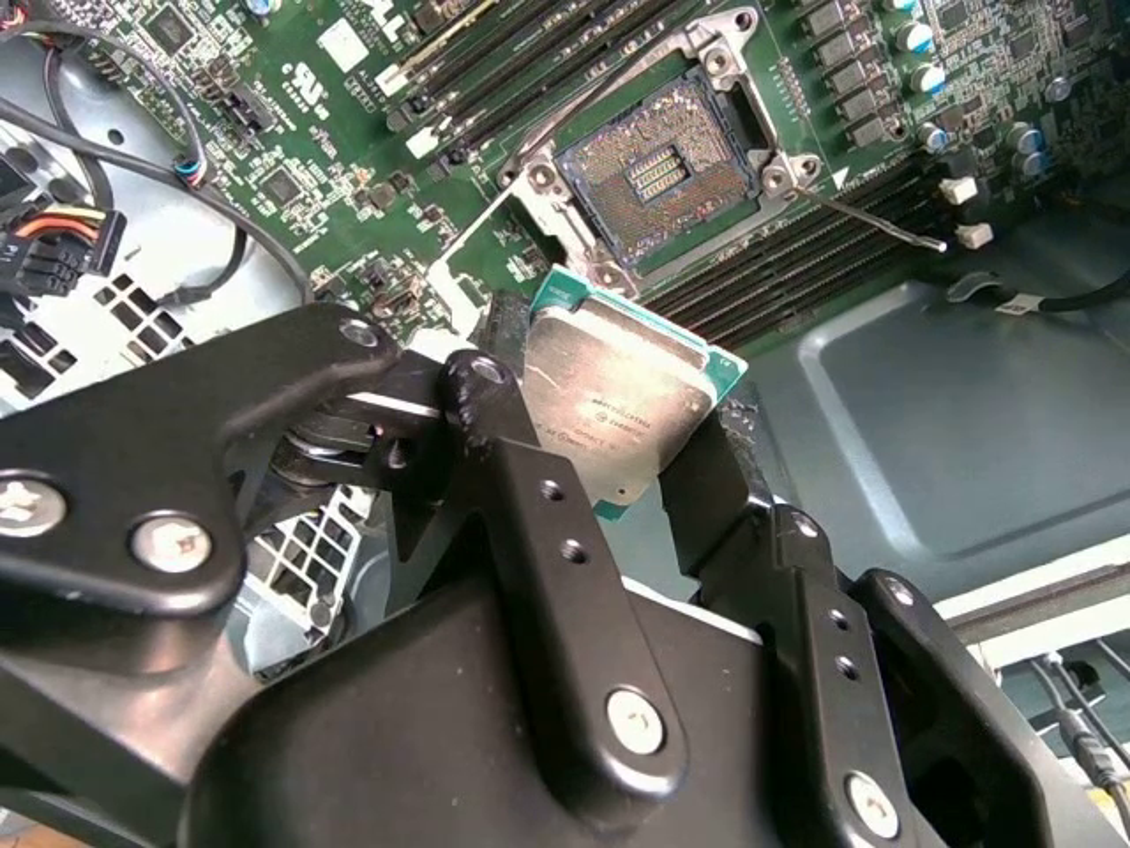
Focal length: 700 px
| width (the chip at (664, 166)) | 59 mm |
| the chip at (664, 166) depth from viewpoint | 252 mm |
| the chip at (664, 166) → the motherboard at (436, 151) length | 82 mm |
